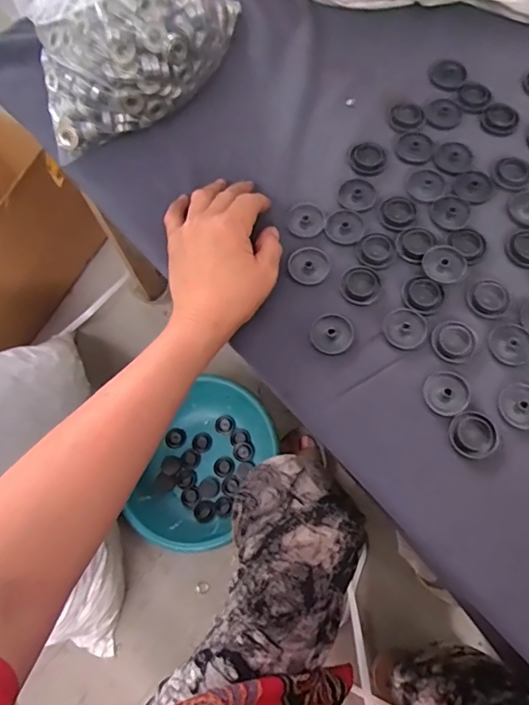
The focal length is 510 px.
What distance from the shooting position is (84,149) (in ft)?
1.595

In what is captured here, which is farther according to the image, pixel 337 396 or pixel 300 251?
pixel 300 251

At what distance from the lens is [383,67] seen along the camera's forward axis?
0.499 meters

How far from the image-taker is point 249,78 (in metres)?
0.512

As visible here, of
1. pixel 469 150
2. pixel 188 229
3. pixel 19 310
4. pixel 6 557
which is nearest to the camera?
pixel 6 557

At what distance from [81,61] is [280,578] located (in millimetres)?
463

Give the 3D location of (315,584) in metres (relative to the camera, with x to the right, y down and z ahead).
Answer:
(0.040, 0.181, 0.388)

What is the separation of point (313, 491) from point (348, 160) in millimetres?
295

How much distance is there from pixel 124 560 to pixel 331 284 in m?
0.592

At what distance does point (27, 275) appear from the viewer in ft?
2.950

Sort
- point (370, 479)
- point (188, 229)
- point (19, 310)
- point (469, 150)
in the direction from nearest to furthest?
point (370, 479) < point (188, 229) < point (469, 150) < point (19, 310)

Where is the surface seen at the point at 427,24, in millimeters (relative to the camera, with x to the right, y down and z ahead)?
(163, -327, 521)

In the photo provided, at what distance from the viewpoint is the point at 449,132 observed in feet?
1.542

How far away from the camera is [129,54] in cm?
43.2

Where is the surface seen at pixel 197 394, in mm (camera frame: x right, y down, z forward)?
(-117, 75, 892)

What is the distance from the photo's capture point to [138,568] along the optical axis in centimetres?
79.3

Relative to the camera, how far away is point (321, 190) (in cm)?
45.5

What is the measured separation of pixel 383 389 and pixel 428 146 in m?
0.236

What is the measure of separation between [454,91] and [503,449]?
33.9 cm

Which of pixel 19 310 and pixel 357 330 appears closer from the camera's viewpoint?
pixel 357 330

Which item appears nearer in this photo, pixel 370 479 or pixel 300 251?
pixel 370 479

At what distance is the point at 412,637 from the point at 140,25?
0.816 metres

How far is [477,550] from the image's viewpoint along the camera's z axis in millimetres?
343
